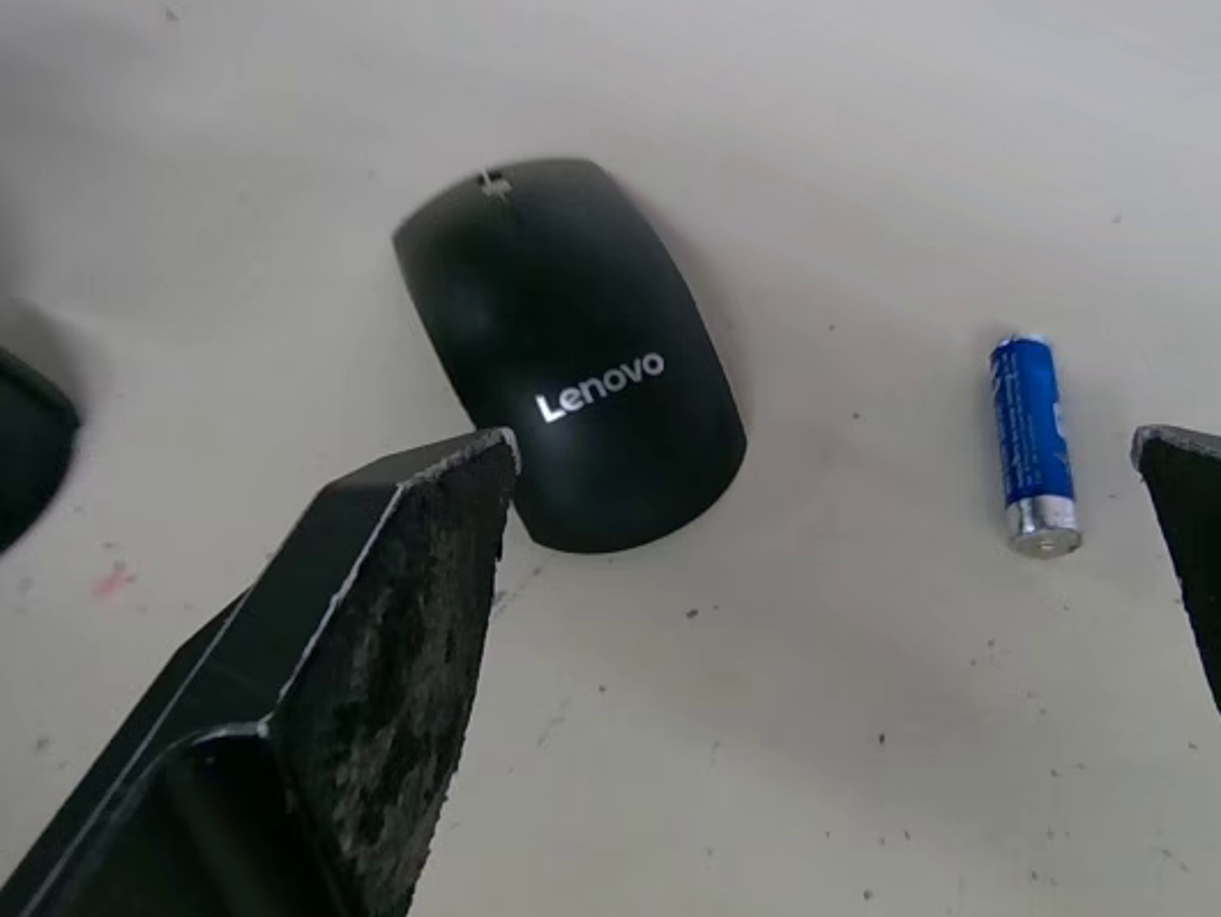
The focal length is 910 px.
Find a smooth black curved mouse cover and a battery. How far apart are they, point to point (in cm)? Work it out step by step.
Smooth black curved mouse cover: pixel (549, 293), depth: about 19.4 cm
Battery: pixel (1026, 385), depth: about 18.9 cm
Offset across the image: about 10.2 cm
Depth offset = 19.4 - 18.9 = 0.5 cm
Distance = sqrt(offset across the image^2 + depth offset^2) = sqrt(10.2^2 + 0.5^2) = 10.2 cm
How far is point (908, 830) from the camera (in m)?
0.15
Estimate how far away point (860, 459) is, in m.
0.20
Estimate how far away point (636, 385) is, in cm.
18.2
